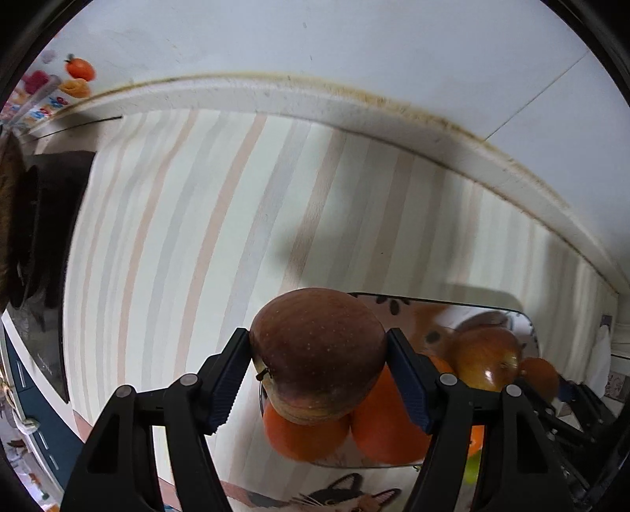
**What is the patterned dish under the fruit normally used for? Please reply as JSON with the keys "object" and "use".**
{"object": "patterned dish", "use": "holding or serving food"}

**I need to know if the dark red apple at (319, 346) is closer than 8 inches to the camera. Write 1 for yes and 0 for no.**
1

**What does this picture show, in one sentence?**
It shows a black two-fingered gripper holding a dark red fruit over a dish of fruit on a striped tablecloth.

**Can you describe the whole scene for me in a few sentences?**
A black gripper is holding a dark reddish-brown round fruit above a table covered with a pale striped cloth. Beneath and beside it is a patterned dish with orange fruits and a reddish apple-like fruit. A white wall with a ledge runs along the back, and a dark object sits at the left edge.

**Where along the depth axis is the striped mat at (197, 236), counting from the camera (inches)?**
7.8 inches from the camera.

